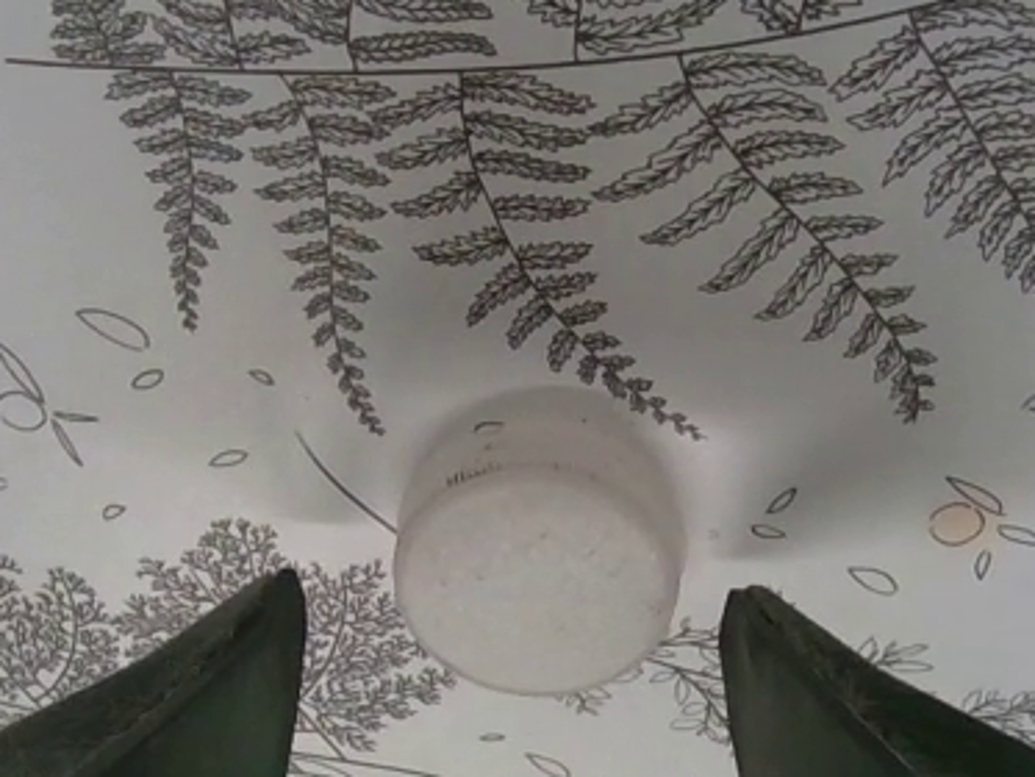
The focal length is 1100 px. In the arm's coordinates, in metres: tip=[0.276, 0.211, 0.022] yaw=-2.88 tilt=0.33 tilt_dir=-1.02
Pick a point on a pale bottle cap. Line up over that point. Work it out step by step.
Pale bottle cap: pixel (539, 539)
Spot straight below the gripper: (511, 605)
Offset right in the picture ≈ 0.003 m
Offset up in the picture ≈ 0.013 m
Picture right, in the arm's axes = (cos(yaw), sin(yaw)) = (cos(-2.88), sin(-2.88)) = (-0.966, -0.259)
Picture up, in the arm's axes = (-sin(yaw), cos(yaw)) = (0.259, -0.966)
Move = offset right × picture right + offset up × picture up = 0.003 × (-0.966, -0.259) + 0.013 × (0.259, -0.966) = (0.000, -0.013) m
Target = tip + move = (0.276, 0.211) + (0.000, -0.013) = (0.276, 0.198) m
Distance to move = √(0.000² + (-0.013)²) = 0.013 m
Lined up to begin with (within 0.02 m)? 0.013 < 0.02, so yes
